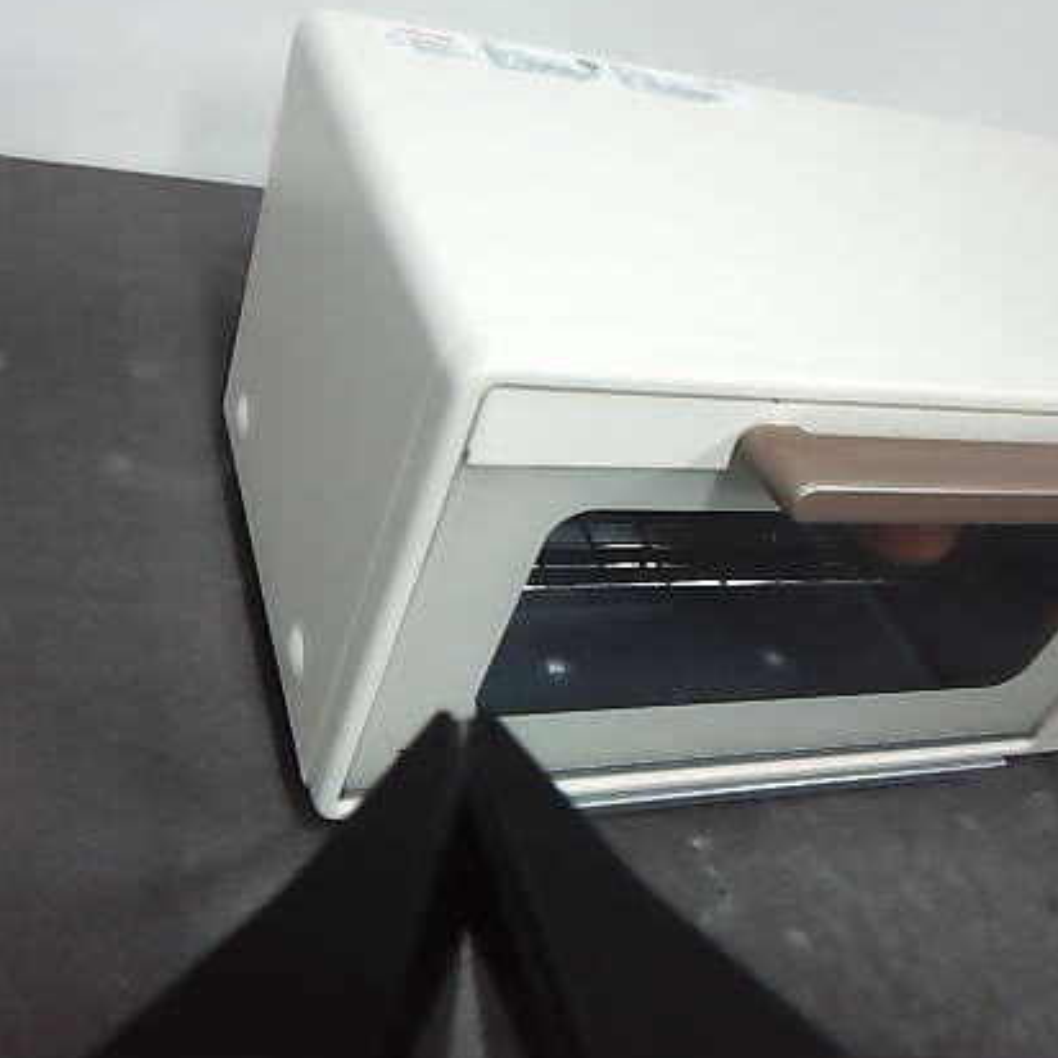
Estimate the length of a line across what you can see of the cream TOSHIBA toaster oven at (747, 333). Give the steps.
Physical size ≈ 27.0 cm
Edge pixels: (747, 88), (747, 789)
Apparent size = 789 - 88 = 701 px
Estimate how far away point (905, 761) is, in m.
0.46
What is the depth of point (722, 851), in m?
0.44
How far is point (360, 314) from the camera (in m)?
0.32
